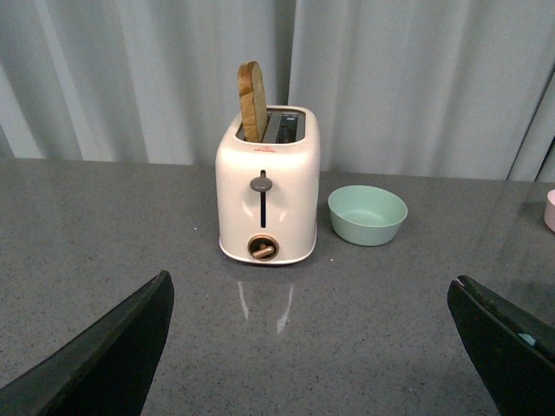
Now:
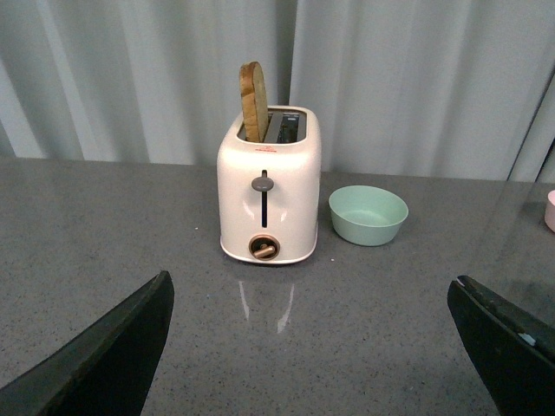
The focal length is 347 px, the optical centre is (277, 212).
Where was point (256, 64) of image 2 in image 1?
[254, 64]
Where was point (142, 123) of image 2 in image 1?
[141, 123]
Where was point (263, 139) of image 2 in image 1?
[261, 139]
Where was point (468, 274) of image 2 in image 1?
[468, 274]
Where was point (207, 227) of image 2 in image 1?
[206, 227]
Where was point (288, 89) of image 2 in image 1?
[287, 89]
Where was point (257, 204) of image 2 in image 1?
[256, 205]
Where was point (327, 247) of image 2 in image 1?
[326, 247]
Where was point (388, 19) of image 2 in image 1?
[387, 18]
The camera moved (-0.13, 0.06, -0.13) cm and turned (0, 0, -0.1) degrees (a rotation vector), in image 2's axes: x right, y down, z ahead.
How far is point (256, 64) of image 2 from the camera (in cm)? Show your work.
In image 1: (254, 64)
Lens distortion: small
Without the rotation = (254, 64) rotated by (0, 0, 0.1) degrees = (254, 64)
Shift in x = 254 − 256 = -2 px, too small to triangulate
Depth ≈ 44.9 cm
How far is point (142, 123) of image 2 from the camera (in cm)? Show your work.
In image 1: (141, 123)
Lens distortion: small
Without the rotation = (141, 123) rotated by (0, 0, 0.1) degrees = (141, 123)
Shift in x = 141 − 142 = -1 px, too small to triangulate
Depth ≈ 70.7 cm
